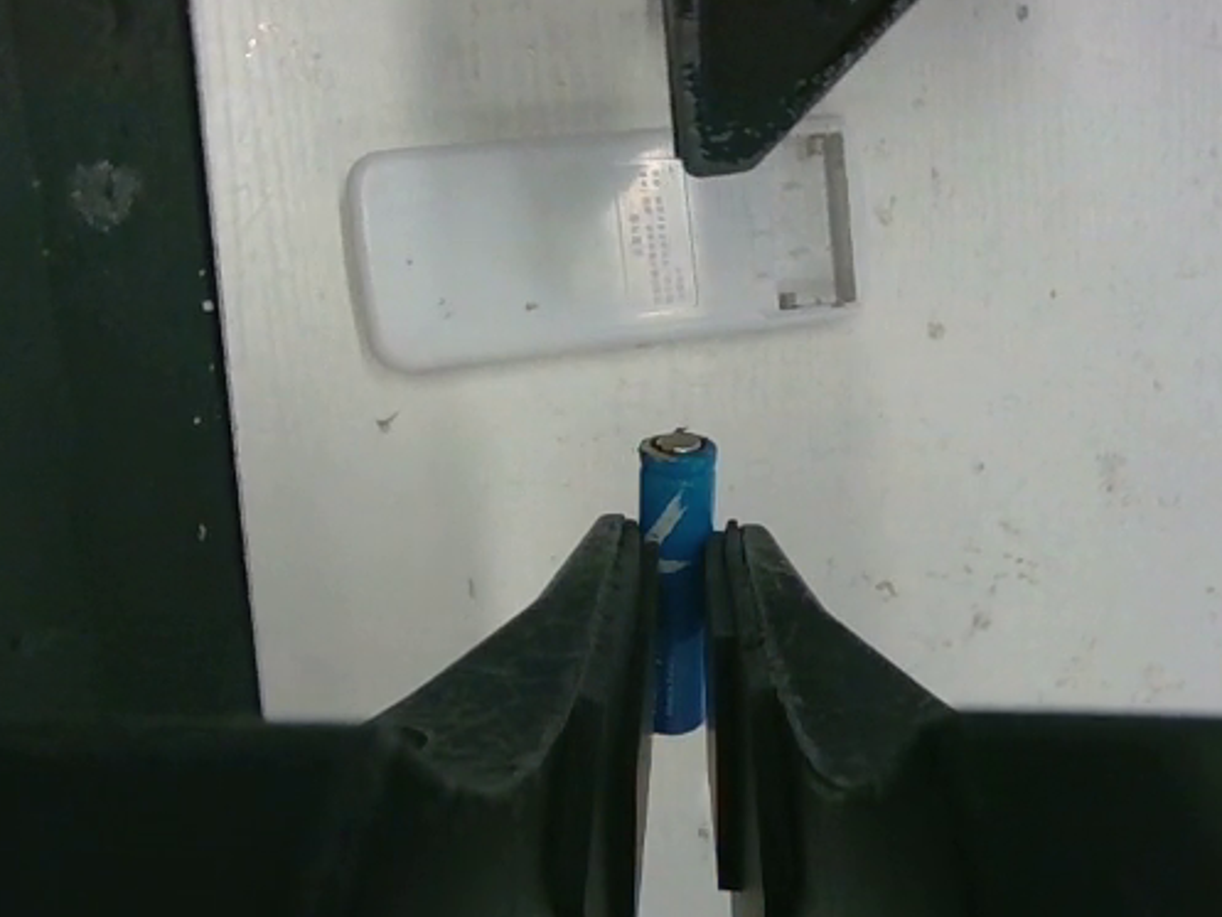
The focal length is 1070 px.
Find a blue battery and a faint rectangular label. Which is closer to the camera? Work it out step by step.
Blue battery: pixel (674, 502), depth ≈ 13.9 cm
Faint rectangular label: pixel (652, 215), depth ≈ 27.1 cm
Compare the depths: 13.9 < 27.1
Closer: blue battery
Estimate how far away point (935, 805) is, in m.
0.039
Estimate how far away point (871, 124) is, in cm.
29.9
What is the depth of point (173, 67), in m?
0.258
